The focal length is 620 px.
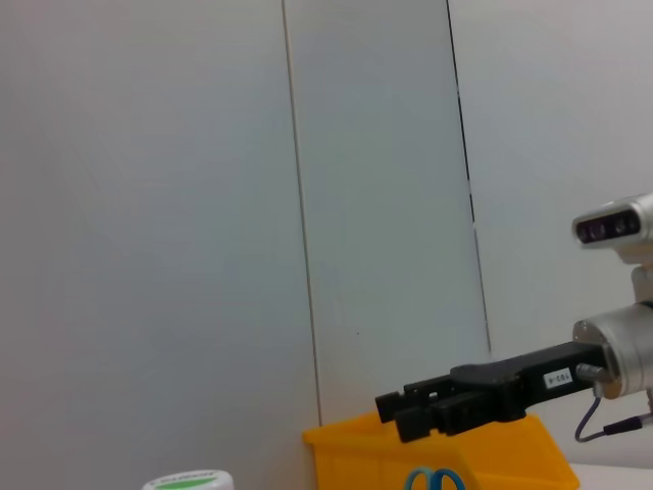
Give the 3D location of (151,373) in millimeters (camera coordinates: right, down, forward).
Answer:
(-138, 103, 513)

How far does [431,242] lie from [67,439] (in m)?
0.566

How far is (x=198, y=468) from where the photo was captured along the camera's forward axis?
0.535 meters

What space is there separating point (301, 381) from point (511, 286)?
0.447 metres

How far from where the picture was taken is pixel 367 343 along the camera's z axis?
0.739 m

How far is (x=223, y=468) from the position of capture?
21.87 inches

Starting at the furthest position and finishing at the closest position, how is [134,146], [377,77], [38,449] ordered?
[377,77] → [134,146] → [38,449]

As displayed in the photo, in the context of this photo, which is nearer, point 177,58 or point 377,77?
point 177,58

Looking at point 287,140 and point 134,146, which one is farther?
point 287,140

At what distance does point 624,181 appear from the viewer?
863mm

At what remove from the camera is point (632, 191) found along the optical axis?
0.858m

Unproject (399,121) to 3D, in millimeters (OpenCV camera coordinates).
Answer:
(111, -174, 862)

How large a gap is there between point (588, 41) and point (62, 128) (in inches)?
29.19

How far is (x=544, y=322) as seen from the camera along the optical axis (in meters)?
0.923

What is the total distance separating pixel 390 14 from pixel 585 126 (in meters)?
0.320

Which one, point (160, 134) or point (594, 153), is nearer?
point (160, 134)

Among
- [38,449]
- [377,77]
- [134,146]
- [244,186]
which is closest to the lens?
[38,449]

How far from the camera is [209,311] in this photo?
56.7 cm

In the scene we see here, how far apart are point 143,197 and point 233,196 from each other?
0.333 ft

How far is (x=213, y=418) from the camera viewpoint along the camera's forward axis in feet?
1.819

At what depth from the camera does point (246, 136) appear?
633 millimetres

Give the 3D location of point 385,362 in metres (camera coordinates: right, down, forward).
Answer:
(0.080, 0.141, 0.758)

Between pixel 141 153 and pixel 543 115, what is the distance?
25.10 inches
